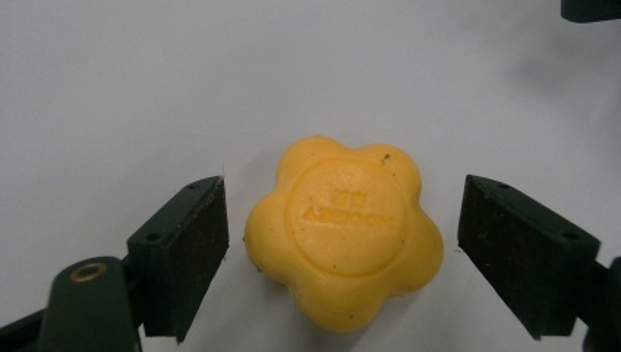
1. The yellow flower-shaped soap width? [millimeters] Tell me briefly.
Best guess: 59mm.
